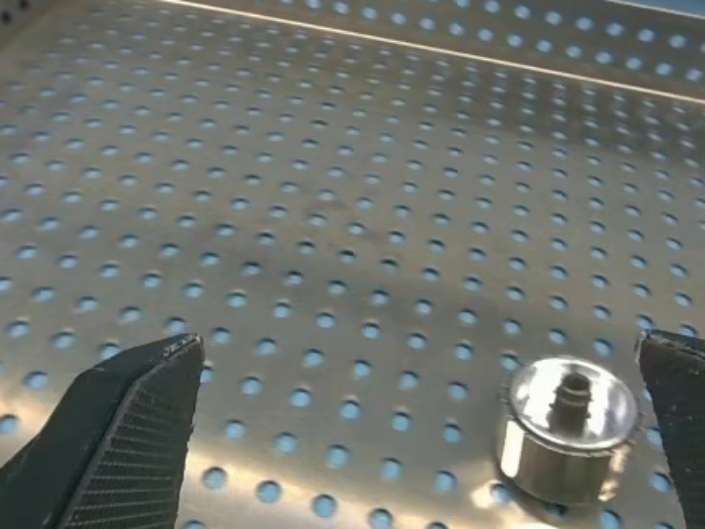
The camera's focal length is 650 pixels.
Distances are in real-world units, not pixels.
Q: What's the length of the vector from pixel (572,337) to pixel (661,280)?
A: 55 mm
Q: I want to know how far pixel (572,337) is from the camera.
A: 233 mm
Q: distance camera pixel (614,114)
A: 341 mm
